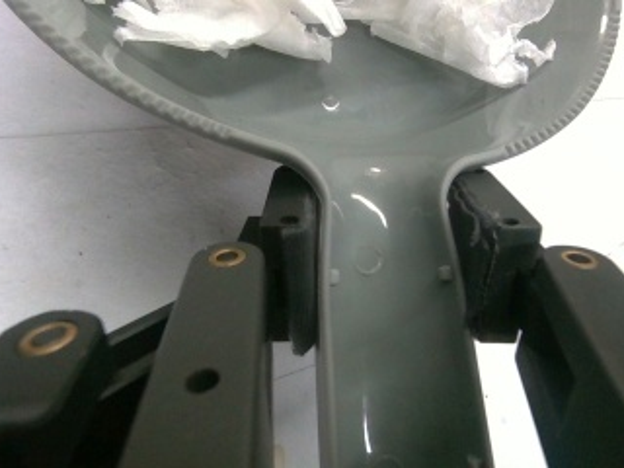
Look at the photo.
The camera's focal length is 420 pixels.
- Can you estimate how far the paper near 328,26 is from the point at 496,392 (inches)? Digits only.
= 5.3
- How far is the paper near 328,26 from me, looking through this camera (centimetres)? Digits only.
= 11.7
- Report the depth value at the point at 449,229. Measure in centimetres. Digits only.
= 8.9
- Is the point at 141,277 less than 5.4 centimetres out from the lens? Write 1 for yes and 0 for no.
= 0
